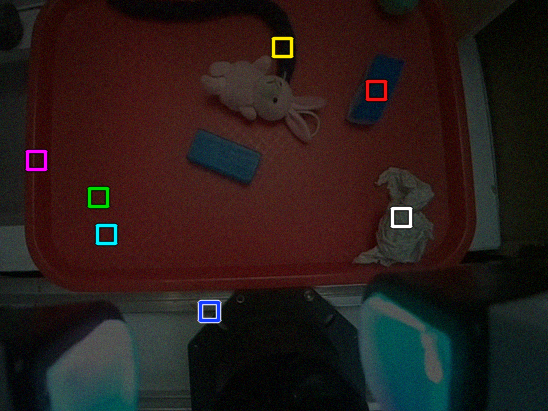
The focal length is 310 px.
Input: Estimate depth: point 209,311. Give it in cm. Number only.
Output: 28.5
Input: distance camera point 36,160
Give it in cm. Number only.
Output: 26.3
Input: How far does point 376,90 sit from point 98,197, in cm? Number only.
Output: 28.2
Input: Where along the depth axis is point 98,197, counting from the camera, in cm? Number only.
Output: 28.1
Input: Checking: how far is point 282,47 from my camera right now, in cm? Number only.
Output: 29.9
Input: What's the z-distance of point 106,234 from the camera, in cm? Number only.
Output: 28.0
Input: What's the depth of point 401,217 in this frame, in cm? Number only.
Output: 28.6
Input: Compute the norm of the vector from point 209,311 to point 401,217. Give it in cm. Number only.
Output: 19.6
